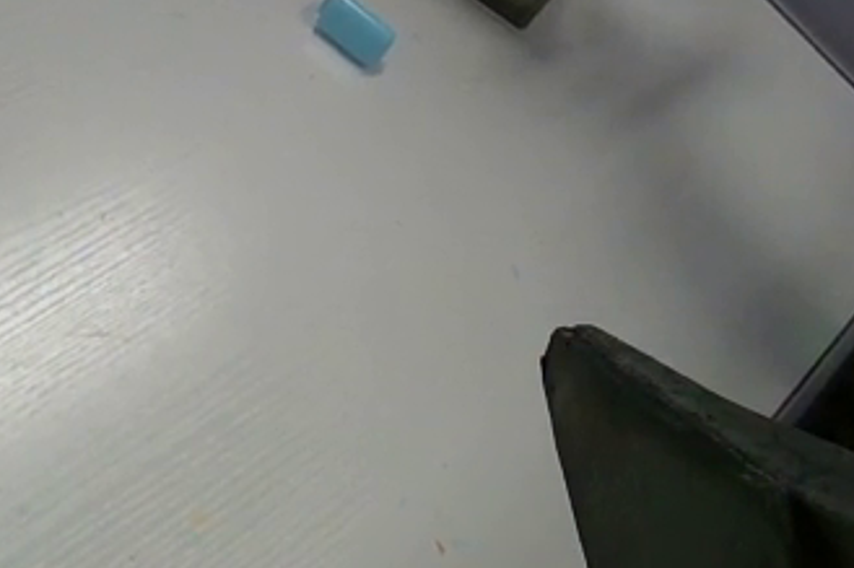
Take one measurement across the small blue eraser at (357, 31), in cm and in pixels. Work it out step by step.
True size ~ 4.3 cm
Edges: (323, 4), (386, 55)
Size in pixels = sqrt((386 - 323)**2 + (55 - 4)**2) = 81 px
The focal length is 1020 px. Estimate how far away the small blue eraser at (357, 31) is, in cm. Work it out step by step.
Depth = focal length * true size / size in pixels = 1020 * 4.3 / 81 = 54.1 cm
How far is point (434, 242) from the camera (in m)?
0.503
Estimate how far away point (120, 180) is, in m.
0.454
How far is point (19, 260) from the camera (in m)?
0.417
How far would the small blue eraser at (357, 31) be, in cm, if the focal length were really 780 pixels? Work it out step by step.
Depth = focal length * true size / size in pixels = 780 * 4.3 / 81 = 41.4 cm
